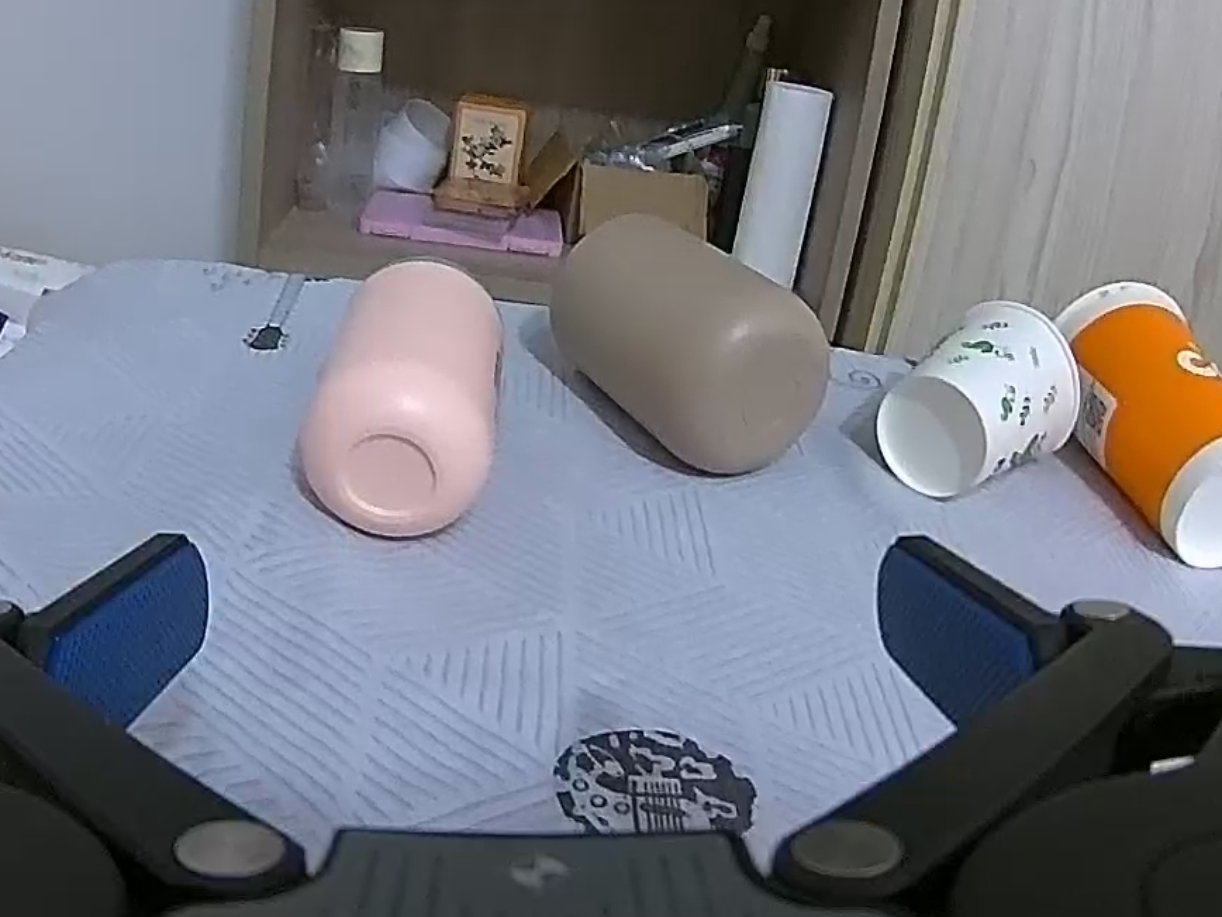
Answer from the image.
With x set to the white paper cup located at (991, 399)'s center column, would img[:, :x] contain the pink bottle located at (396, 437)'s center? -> yes
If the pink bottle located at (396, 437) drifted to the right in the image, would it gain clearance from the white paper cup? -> no
